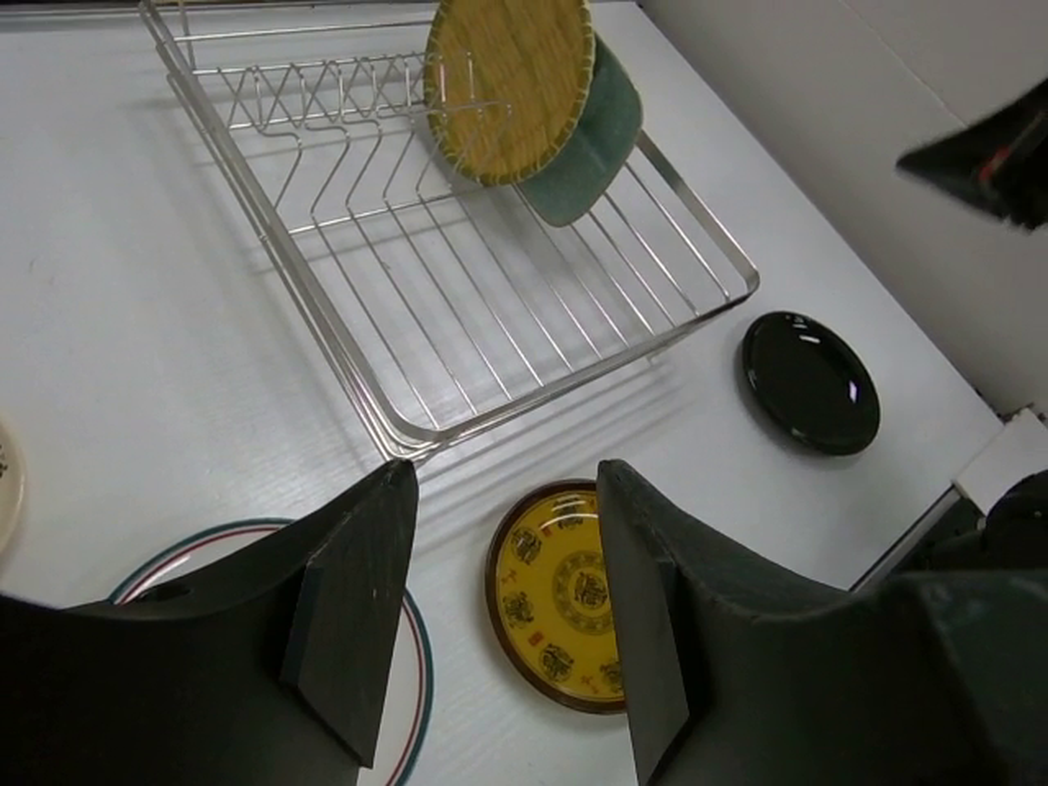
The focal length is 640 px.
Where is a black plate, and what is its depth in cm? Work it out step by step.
Pixel: (806, 375)
Endpoints: (752, 324), (870, 442)
Size in pixels = sqrt((870 - 752)**2 + (442 - 324)**2) = 167 px
Actual size ~ 14.9 cm
Depth = focal length * actual size / size in pixels = 640 * 14.9 / 167 = 57.1 cm
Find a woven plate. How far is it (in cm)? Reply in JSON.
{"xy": [508, 61], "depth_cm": 50.8}
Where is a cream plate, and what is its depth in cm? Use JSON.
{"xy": [410, 695], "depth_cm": 35.8}
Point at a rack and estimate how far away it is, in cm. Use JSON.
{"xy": [456, 311], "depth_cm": 50.0}
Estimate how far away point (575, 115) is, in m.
0.468
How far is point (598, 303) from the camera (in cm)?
55.8
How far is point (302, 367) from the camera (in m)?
0.434
